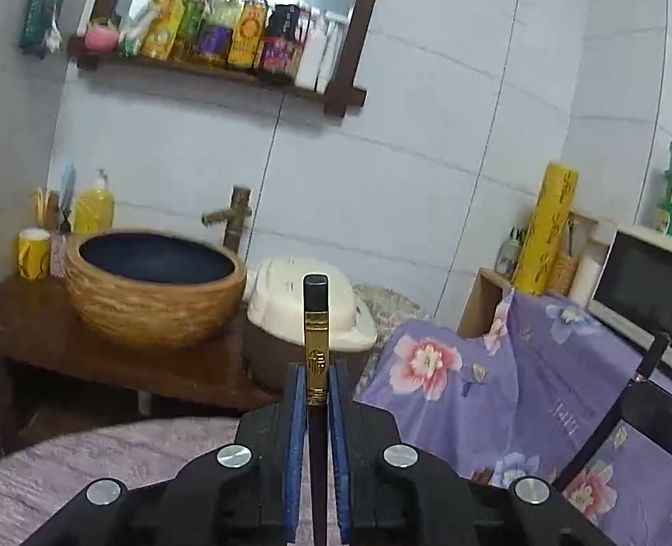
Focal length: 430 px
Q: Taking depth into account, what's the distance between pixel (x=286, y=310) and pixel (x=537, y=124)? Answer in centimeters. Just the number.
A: 101.7
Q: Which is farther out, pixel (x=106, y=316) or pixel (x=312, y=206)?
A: pixel (x=312, y=206)
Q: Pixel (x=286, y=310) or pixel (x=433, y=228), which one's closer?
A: pixel (x=286, y=310)
